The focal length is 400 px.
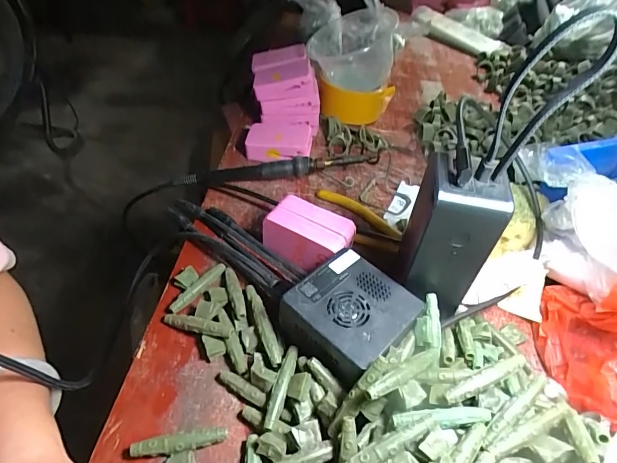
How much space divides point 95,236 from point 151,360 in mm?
1157

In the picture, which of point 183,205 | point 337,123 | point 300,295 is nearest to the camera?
point 300,295

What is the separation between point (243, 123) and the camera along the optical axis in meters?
0.500

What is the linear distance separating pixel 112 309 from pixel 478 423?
3.209ft

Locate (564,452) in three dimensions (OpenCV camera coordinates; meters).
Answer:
(0.133, 0.115, 0.209)

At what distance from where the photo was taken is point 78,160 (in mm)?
1582

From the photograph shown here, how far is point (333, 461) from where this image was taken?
9.22 inches

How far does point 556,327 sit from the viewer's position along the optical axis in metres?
0.316

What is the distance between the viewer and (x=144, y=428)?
25.6cm

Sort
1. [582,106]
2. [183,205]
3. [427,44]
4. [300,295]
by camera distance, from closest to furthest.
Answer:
[300,295]
[183,205]
[582,106]
[427,44]

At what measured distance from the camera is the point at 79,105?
1892 mm

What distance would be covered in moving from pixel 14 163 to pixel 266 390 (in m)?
1.734

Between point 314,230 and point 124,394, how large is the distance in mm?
178

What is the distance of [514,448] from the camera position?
21.5 cm

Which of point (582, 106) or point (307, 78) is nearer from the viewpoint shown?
point (307, 78)

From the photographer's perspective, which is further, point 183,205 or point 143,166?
point 143,166

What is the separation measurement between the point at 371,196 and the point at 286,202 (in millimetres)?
127

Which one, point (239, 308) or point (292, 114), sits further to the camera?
point (292, 114)

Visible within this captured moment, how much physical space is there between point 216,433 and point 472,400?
6.14 inches

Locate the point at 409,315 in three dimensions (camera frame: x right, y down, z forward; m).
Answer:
(0.069, 0.058, 0.274)

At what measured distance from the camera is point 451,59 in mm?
730

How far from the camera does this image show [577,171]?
1.123ft

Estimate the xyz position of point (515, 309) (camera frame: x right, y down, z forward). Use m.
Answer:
(0.181, 0.068, 0.353)
